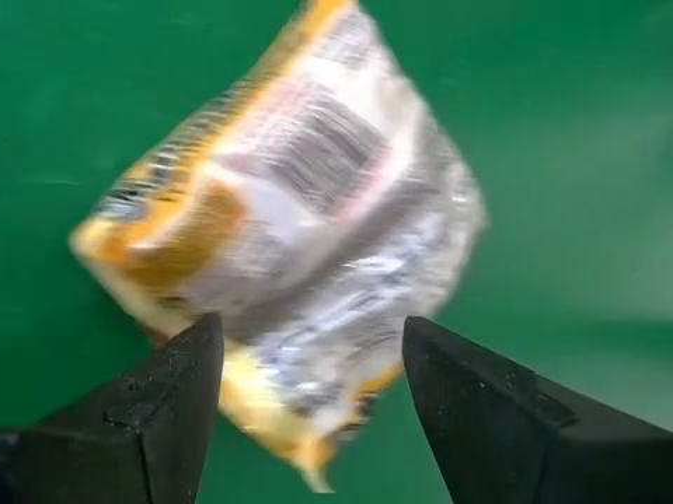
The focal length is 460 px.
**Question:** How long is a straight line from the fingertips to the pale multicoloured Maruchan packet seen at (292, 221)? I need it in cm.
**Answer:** It measures 3.2 cm.

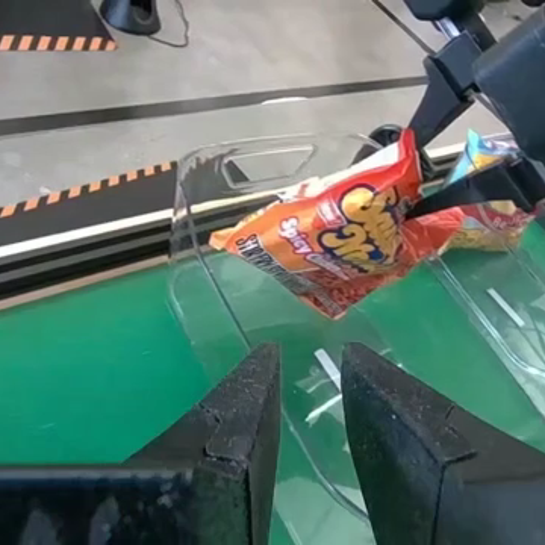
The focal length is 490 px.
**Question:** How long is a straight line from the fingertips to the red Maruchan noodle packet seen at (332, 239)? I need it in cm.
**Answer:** It measures 17.3 cm.

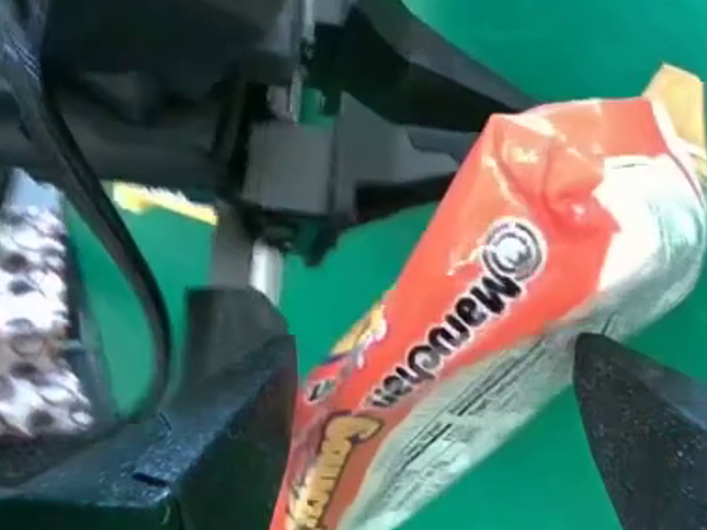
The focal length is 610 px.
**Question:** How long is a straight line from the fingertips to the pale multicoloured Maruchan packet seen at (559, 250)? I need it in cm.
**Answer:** It measures 2.9 cm.

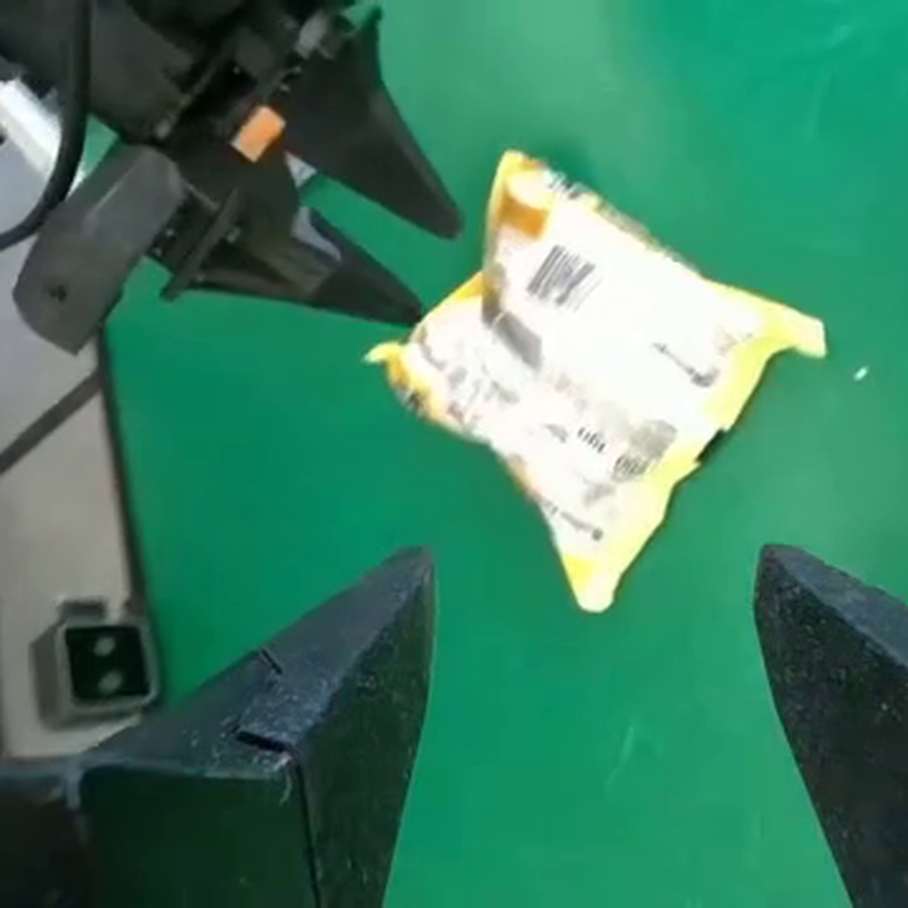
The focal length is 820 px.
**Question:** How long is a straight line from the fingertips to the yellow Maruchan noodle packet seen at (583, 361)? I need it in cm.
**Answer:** It measures 18.4 cm.

